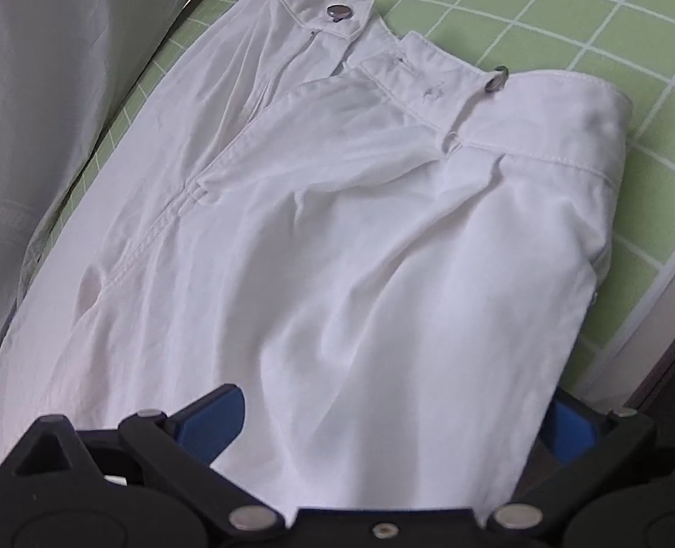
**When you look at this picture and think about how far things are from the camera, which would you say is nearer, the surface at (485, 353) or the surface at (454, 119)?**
the surface at (485, 353)

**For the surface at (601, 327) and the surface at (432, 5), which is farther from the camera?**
the surface at (432, 5)

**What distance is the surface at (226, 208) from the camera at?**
25.8 centimetres

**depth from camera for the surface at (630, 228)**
14.1 centimetres

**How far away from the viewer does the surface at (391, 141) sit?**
20.9 centimetres

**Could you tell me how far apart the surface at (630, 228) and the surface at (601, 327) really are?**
3.9 centimetres

